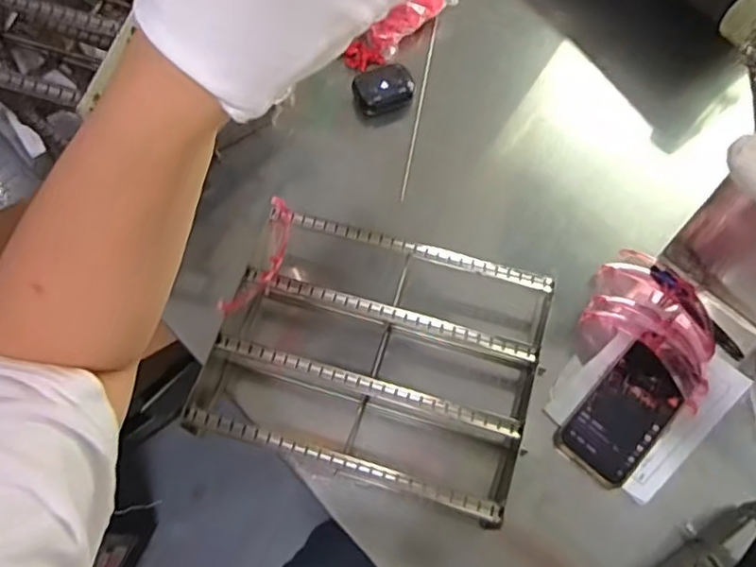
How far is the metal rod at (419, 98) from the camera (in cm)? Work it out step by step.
Edges: (437, 17), (401, 201)
True span across the line of sight ≈ 23.6 cm
Span in pixels = √((437 − 401)² + (201 − 17)²) = 187 px
Focal length ≈ 630 px
Distance = focal length × true span / span in pixels = 630 × 23.6 / 187 = 79.5 cm
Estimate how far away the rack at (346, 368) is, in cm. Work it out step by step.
Edges: (225, 321), (526, 421)
True span across the line of sight ≈ 32.2 cm
Span in pixels = √((526 − 225)² + (421 − 321)²) = 317 px
Distance = focal length × true span / span in pixels = 630 × 32.2 / 317 = 64.0 cm
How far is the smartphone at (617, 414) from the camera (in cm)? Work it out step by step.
Edges: (663, 366), (580, 466)
True span across the line of sight ≈ 12.9 cm
Span in pixels = √((663 − 580)² + (466 − 366)²) = 130 px
Distance = focal length × true span / span in pixels = 630 × 12.9 / 130 = 62.5 cm
